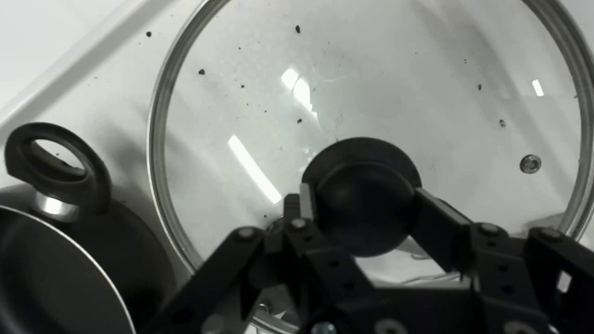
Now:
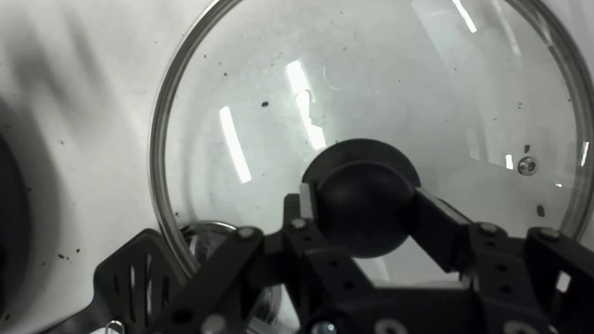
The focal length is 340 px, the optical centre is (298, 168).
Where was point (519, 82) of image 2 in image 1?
[461, 45]
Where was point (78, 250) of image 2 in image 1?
hidden
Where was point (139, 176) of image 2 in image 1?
[229, 201]
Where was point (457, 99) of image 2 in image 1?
[425, 71]
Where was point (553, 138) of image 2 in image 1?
[496, 74]
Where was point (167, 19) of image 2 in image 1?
[211, 88]
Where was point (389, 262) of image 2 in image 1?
hidden
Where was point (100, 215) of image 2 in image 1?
[211, 237]
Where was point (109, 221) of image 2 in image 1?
[219, 239]
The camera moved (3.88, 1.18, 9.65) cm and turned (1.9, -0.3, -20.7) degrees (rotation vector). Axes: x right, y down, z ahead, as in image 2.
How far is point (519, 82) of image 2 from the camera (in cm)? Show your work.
In image 1: (461, 45)
Lens distortion: small
Without the rotation = (461, 45) rotated by (-1.9, 0.3, 20.7) degrees = (493, 122)
Shift in y = 122 - 82 = 40 px
Pixels from centre = 122 - 168 = -46 px
Depth = (focal length × move down - pixels from centre × move ahead) / shift = (340 × 1.18 - (-46) × 9.65) / 40 = (401.2 - (-443.9)) / 40 = 845.1 / 40 = 21.1 cm
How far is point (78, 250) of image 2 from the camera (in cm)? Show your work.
In image 1: hidden, so can't triangulate
Estimated depth ≈ 26.6 cm
